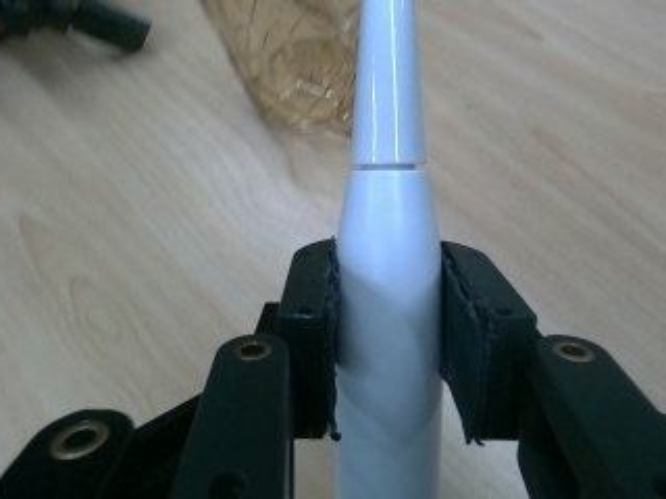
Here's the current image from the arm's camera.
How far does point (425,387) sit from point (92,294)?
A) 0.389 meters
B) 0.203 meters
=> B
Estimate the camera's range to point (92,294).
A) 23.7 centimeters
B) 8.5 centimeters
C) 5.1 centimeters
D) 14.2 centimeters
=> A
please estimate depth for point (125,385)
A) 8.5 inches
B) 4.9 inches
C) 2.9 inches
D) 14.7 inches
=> A
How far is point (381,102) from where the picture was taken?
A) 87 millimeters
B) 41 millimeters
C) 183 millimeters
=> A
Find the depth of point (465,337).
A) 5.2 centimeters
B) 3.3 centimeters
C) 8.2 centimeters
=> C
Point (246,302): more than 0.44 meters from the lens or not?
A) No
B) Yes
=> A
